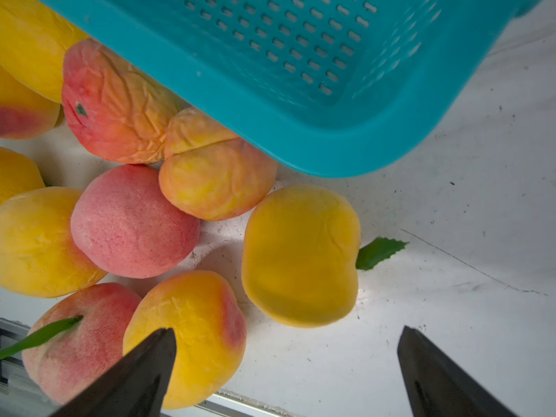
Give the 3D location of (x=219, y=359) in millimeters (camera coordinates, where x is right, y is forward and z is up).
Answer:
(-36, 146, -87)

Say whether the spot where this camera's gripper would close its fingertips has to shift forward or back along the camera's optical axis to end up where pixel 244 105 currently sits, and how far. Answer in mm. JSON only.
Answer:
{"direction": "back", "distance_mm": 19}

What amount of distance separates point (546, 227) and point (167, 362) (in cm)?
22.3

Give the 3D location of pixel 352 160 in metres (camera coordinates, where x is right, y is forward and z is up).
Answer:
(0.022, 0.068, 0.013)

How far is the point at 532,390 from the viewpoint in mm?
150

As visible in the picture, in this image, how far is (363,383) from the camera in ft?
0.59

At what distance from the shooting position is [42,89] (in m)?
0.16

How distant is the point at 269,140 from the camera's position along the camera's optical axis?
0.245 feet

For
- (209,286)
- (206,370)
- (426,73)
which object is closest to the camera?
(426,73)

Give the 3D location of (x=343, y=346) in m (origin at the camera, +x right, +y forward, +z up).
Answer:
(0.052, 0.181, -0.101)

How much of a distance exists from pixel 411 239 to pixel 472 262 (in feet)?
0.13

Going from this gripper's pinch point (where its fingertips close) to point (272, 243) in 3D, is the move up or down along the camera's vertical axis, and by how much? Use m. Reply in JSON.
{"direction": "up", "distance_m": 0.035}

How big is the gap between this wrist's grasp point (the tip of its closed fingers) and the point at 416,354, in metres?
0.05

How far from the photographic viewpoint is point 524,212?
0.469 feet

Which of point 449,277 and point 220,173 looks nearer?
point 220,173

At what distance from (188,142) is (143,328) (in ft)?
0.35

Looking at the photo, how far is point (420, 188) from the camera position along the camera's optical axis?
0.16m

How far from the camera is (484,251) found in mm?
151

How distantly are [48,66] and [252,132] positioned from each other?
159 mm

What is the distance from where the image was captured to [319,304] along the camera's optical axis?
11.0 cm

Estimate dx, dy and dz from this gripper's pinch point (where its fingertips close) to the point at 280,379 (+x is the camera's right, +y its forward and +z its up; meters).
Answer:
(-0.003, 0.102, -0.085)

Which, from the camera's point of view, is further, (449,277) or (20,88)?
(20,88)

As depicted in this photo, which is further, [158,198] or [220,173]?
[158,198]

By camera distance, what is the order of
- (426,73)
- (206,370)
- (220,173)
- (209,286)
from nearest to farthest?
1. (426,73)
2. (220,173)
3. (206,370)
4. (209,286)

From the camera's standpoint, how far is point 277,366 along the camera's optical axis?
0.20 metres

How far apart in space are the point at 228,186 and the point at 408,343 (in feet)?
0.34

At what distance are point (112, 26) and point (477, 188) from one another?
0.21 meters
